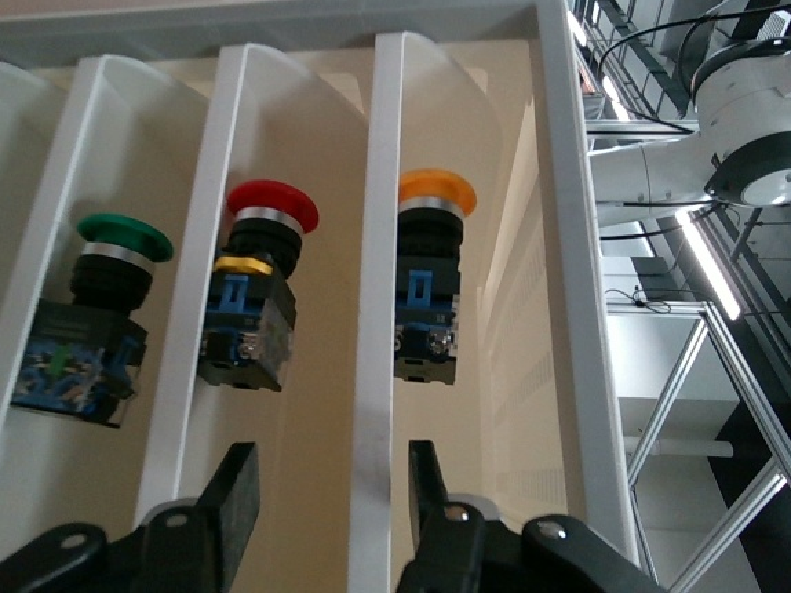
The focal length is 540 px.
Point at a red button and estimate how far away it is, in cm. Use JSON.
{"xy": [272, 203], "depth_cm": 21.5}
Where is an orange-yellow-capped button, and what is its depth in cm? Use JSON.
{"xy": [436, 192], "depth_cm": 21.3}
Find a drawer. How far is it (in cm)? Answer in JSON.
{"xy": [529, 206], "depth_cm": 20.4}
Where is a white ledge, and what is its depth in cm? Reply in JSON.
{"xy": [379, 345], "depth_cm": 17.0}
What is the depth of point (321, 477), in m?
0.217
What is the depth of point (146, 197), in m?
0.262
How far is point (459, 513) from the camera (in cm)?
11.5
